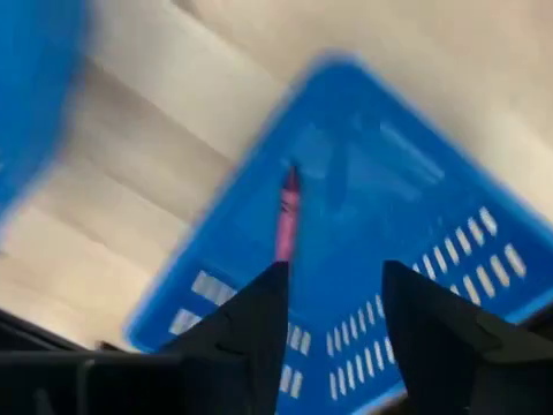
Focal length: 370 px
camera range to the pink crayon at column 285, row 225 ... 0.190 m
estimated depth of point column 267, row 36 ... 0.149 m
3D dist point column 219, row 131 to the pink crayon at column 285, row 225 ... 0.055 m
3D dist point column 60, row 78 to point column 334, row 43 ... 0.121 m
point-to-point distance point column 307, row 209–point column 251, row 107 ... 0.056 m
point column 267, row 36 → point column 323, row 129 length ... 0.044 m
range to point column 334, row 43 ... 0.146 m
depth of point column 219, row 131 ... 0.175 m
